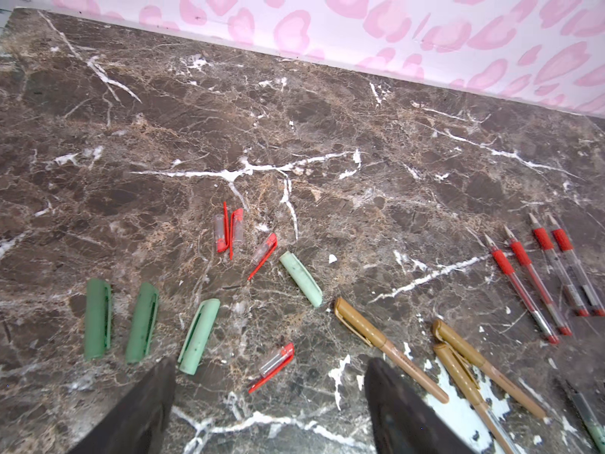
camera to the spot at (x=382, y=253) distance pls
(Unit: inches)
12.3
which is nearer, the spot at (x=251, y=340) or the spot at (x=532, y=212)
spot at (x=251, y=340)
Along the viewing direction, how far away is the spot at (x=3, y=90), in inches?
8.9
depth of the spot at (x=298, y=183)
(Unit: inches)
12.1
